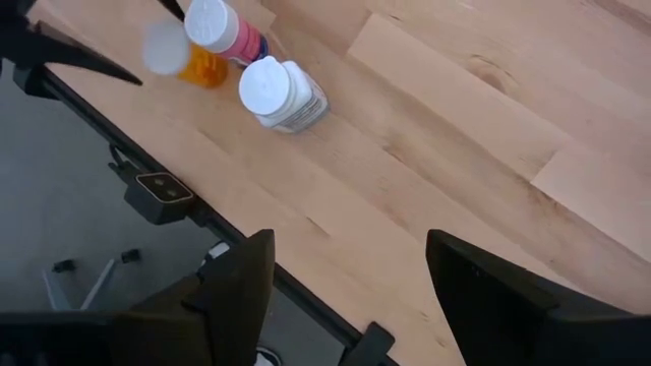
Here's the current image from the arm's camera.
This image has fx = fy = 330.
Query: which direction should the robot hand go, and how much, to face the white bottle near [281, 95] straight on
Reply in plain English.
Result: Shift 40 millimeters left and 34 millimeters up.
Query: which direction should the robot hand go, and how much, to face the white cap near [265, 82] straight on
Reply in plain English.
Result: Shift 51 millimeters left and 42 millimeters up.
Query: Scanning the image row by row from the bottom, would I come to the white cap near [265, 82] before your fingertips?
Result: No.
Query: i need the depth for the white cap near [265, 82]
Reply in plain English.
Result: It's about 231 millimeters away.
